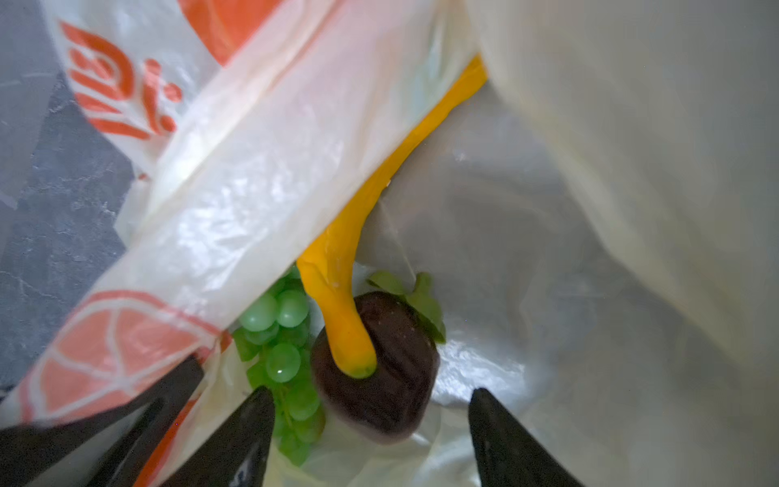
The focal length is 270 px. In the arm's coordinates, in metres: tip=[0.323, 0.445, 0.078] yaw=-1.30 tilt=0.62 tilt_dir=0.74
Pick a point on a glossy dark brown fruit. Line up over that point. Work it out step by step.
Glossy dark brown fruit: at (379, 392)
Where the gripper would land: (381, 381)
Offset right in the image: about -0.001 m
Offset up in the image: about -0.004 m
Image right, in the arm's axes = (cos(yaw), sin(yaw)) = (cos(-1.30), sin(-1.30)) = (0.267, -0.964)
Image up, in the arm's axes = (-sin(yaw), cos(yaw)) = (0.964, 0.267)
Move = offset right * image right + offset up * image up = -0.001 * (0.267, -0.964) + (-0.004) * (0.964, 0.267) = (-0.004, 0.000) m
Target = tip + move = (0.323, 0.445) + (-0.004, 0.000) = (0.319, 0.445) m
Length of the move = sqrt((-0.004)^2 + 0.000^2) = 0.004 m
Lined up before moving (within 0.02 m)? 0.004 < 0.02, so yes
